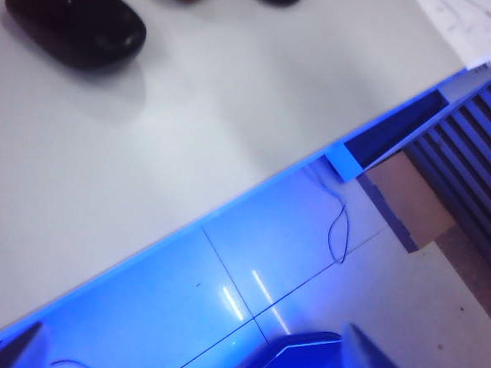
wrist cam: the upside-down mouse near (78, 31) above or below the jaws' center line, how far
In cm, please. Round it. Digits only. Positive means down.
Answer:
-4
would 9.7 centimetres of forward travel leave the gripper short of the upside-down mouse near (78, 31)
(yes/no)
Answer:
yes
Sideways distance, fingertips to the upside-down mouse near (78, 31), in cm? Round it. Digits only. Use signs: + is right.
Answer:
-10
